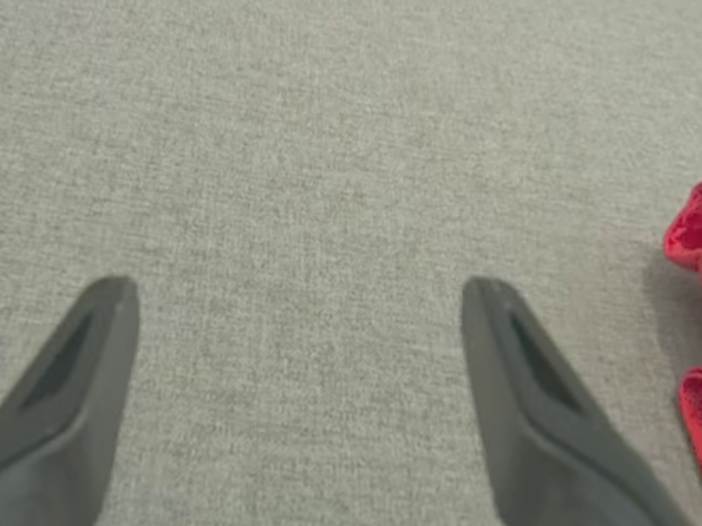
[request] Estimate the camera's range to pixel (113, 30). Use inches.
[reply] 10.0 inches
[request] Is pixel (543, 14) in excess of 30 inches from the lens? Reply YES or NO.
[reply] NO
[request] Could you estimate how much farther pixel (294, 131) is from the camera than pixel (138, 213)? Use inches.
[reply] 1.5 inches
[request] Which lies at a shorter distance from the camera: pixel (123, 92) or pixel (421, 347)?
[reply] pixel (421, 347)
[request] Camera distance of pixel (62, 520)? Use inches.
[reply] 3.1 inches
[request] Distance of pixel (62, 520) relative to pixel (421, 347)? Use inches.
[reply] 4.9 inches
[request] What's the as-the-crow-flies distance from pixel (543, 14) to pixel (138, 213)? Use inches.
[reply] 8.3 inches
